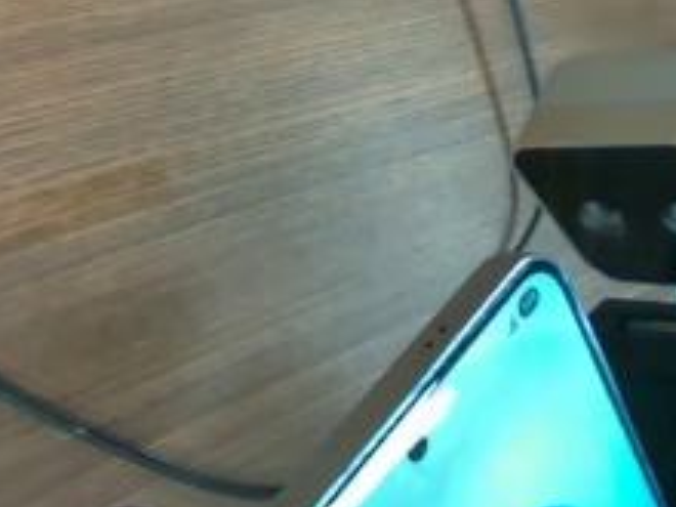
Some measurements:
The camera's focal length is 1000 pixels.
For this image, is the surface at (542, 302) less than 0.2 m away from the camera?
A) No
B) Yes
B
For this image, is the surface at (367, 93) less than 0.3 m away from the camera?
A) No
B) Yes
A
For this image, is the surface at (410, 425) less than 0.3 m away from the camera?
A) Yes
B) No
A
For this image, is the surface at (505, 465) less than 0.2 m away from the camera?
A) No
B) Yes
B
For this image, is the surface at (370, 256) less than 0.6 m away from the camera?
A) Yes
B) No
A
